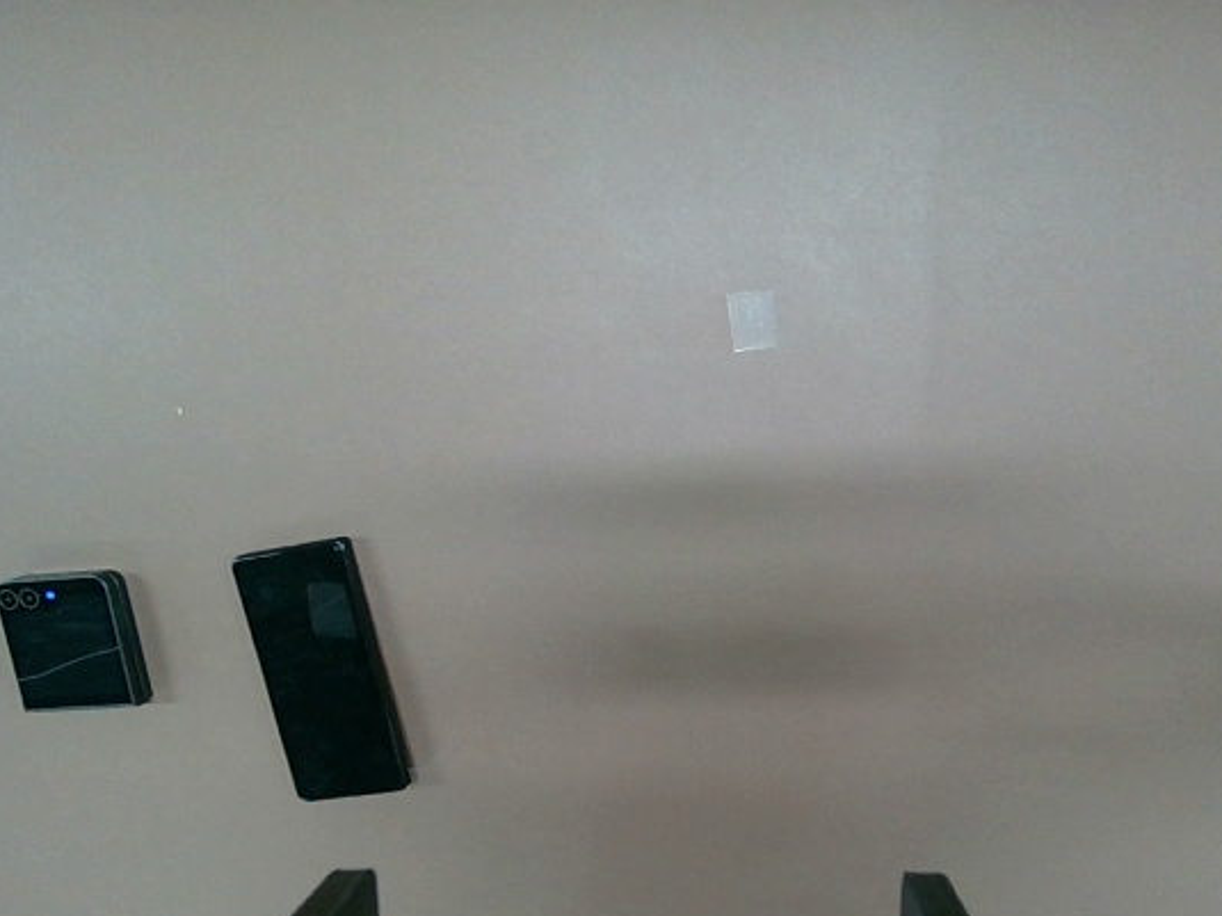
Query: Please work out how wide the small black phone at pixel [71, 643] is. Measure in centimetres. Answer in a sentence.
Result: The small black phone at pixel [71, 643] is roughly 8.0 centimetres across.
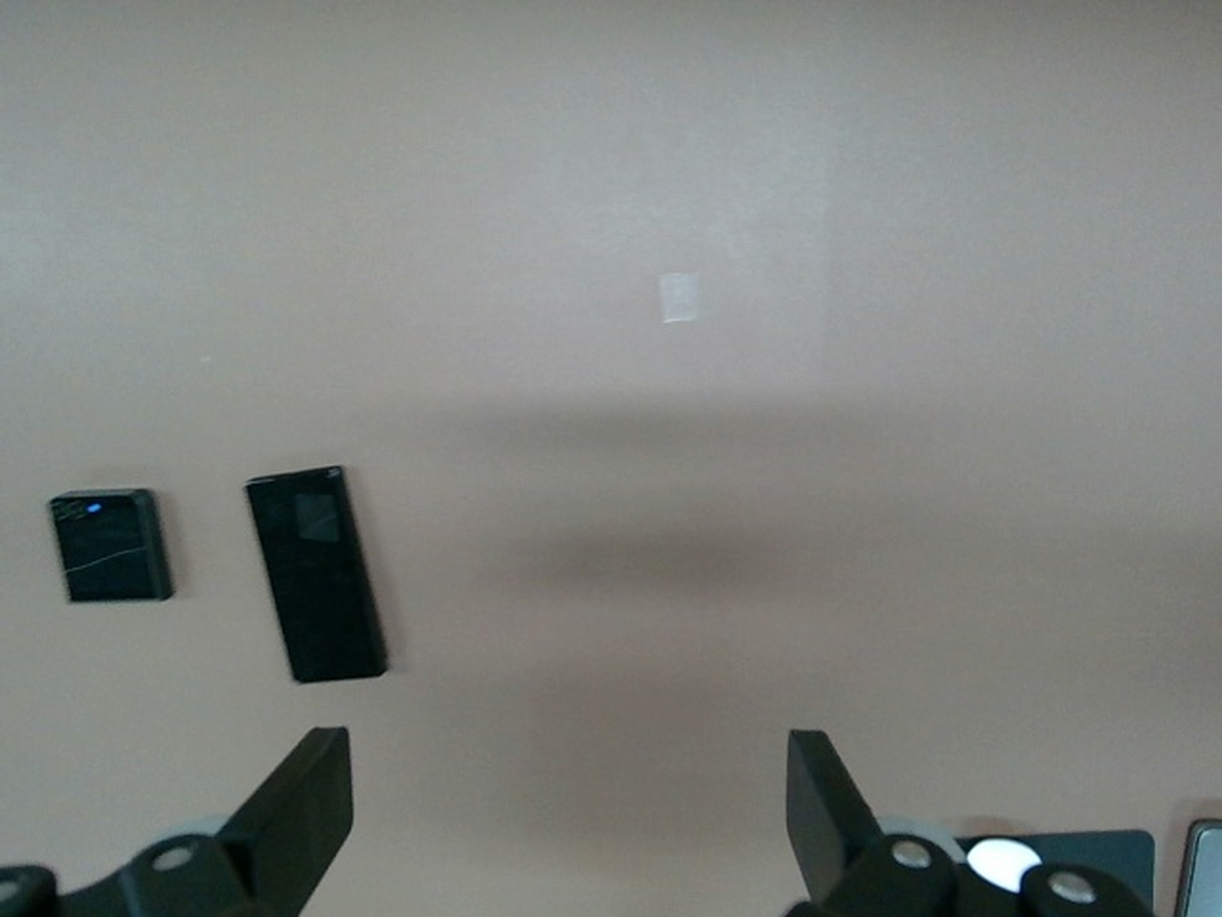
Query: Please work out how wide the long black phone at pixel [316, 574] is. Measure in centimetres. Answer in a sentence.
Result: The long black phone at pixel [316, 574] is roughly 7.3 centimetres across.
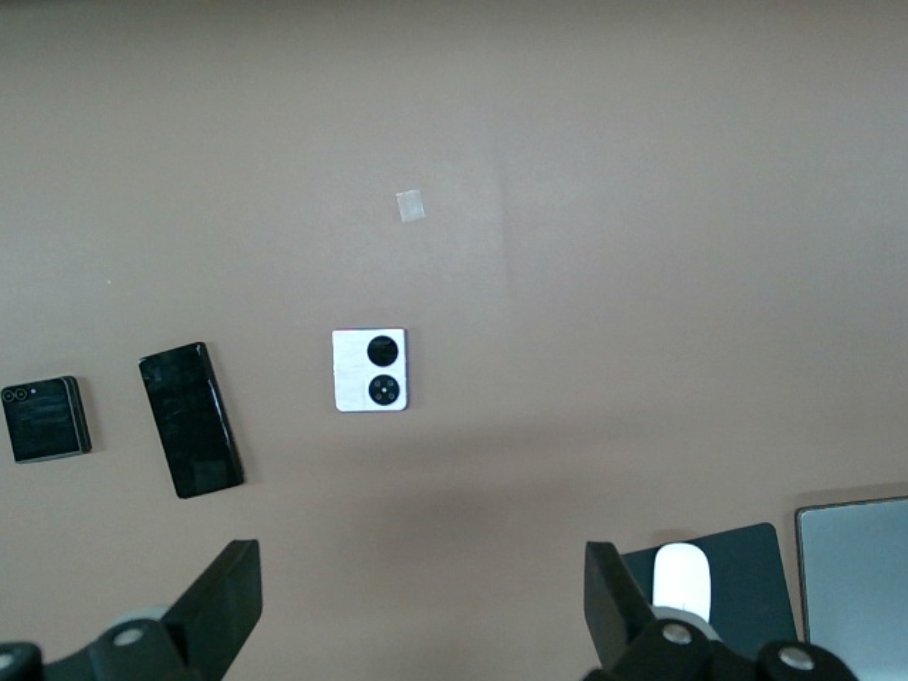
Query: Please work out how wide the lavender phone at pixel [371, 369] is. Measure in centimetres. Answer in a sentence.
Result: The lavender phone at pixel [371, 369] is roughly 7.7 centimetres across.
